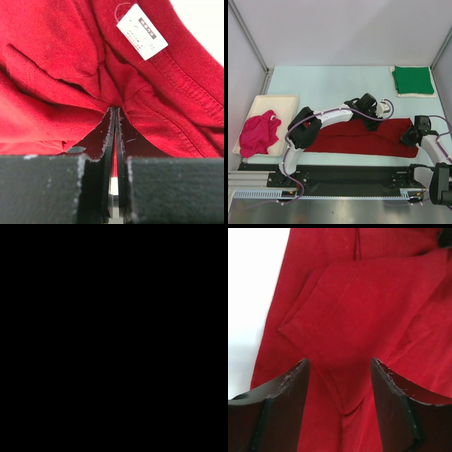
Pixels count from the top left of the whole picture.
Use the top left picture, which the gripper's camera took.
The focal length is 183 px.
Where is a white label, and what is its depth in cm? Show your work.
Location: (142, 31)
Edge pixels: (126, 14), (157, 53)
Span in pixels = sqrt((157 - 126)**2 + (53 - 14)**2) = 50 px
Actual span ~ 2.8 cm
Depth = focal length * actual span / span in pixels = 183 * 2.8 / 50 = 10.2 cm
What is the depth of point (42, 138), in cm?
18.0
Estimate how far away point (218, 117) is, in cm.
13.1
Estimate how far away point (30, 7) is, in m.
0.114
